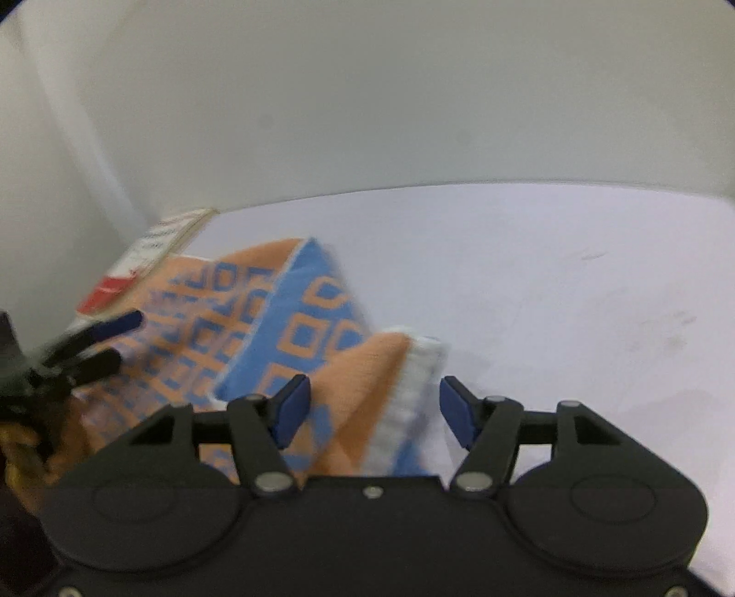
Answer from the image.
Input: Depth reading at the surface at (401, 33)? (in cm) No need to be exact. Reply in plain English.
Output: About 27 centimetres from the camera.
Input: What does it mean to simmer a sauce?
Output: Cook it gently just below boiling
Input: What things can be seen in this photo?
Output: Patterned cloth, black grippers, white tabletop, pale wall, red and white item
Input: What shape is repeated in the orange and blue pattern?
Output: Rounded square outlines
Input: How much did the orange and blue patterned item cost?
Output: I can't tell its price from the photo.
